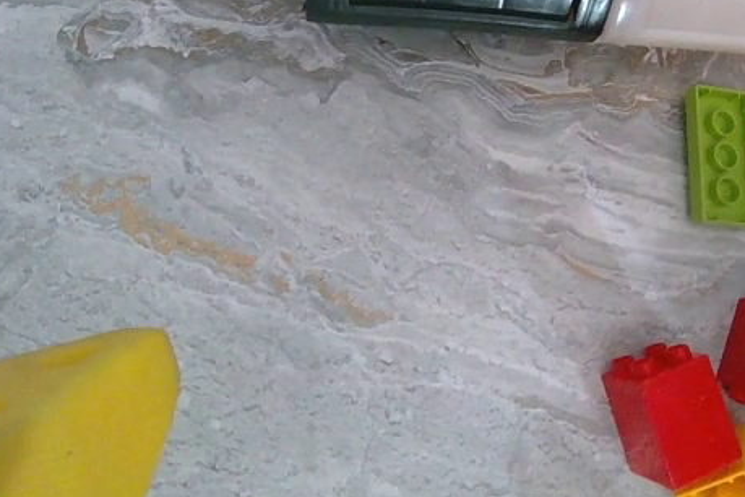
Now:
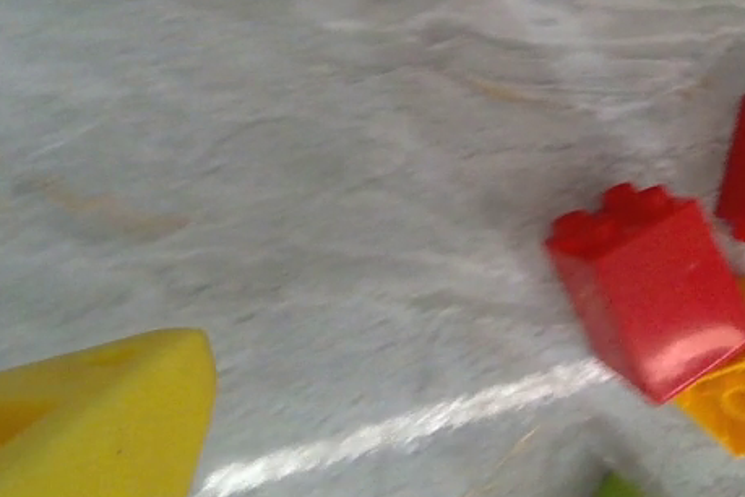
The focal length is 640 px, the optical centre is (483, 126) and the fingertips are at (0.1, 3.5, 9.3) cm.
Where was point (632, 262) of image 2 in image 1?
[664, 388]
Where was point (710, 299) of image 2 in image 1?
[711, 425]
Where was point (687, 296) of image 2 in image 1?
[696, 420]
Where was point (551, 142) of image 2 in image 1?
[613, 308]
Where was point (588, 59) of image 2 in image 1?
[642, 258]
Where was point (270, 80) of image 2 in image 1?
[452, 239]
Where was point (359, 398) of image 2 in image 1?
[473, 461]
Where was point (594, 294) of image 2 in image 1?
[637, 409]
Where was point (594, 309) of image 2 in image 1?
[635, 422]
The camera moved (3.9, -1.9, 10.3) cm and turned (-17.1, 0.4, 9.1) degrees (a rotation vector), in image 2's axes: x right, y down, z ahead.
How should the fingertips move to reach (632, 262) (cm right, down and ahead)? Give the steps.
In image 1: (664, 388)
Lens distortion: small
Corrected for the turn = (664, 388) rotated by (17.1, -0.4, -9.1) degrees = (670, 156)
Disparity in y = 156 - 262 = -106 px
Pixels from centre = 156 - 126 = 30 px
Depth = (focal length · move down - pixels from centre · move ahead) / disparity = (640 · (-1.9) - 30 · 10.3) / (-106) = (-1216 - 309) / (-106) = -1525 / (-106) = 14.4 cm
Right of the camera = (x - centre x) · depth / focal length = (632 - 483) · 14.4 / 640 = 3.4 cm
Down from the camera = (y - centre y) · depth / focal length = (262 - 126) · 14.4 / 640 = 3.1 cm
From the fingertips = (right, down, depth) - fingertips = (3.4, 3.1, 14.4) - (0.1, 3.5, 9.3) = (3.3, -0.4, 5.1) cm
Between the fingers? no
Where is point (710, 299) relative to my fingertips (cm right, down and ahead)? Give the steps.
In image 1: (711, 425)
Lens distortion: small
Corrected for the turn = (711, 425) rotated by (17.1, -0.4, -9.1) degrees = (715, 181)
Disparity in y = 181 - 299 = -118 px
Pixels from centre = 181 - 126 = 55 px
Depth = (focal length · move down - pixels from centre · move ahead) / disparity = (640 · (-1.9) - 55 · 10.3) / (-118) = (-1216 - 566.5) / (-118) = -1782.5 / (-118) = 15.1 cm
Right of the camera = (x - centre x) · depth / focal length = (710 - 483) · 15.1 / 640 = 5.4 cm
Down from the camera = (y - centre y) · depth / focal length = (299 - 126) · 15.1 / 640 = 4.1 cm
From the fingertips = (right, down, depth) - fingertips = (5.4, 4.1, 15.1) - (0.1, 3.5, 9.3) = (5.3, 0.6, 5.8) cm
Between the fingers? no
